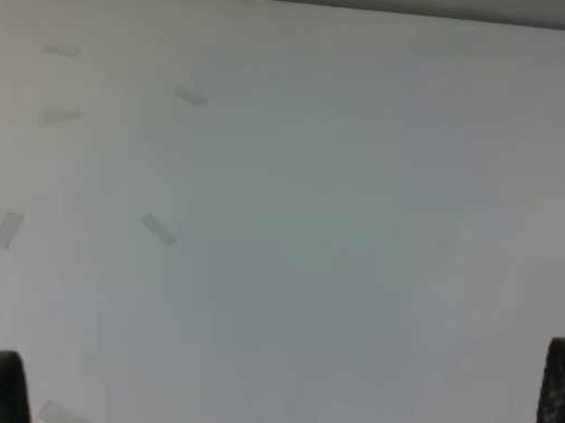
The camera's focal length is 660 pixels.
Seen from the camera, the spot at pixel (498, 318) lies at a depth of 43 cm.
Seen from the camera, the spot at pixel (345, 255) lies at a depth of 46 cm.
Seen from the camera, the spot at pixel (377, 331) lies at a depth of 42 cm.
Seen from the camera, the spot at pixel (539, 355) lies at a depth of 41 cm.
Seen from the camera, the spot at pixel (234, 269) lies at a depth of 44 cm.
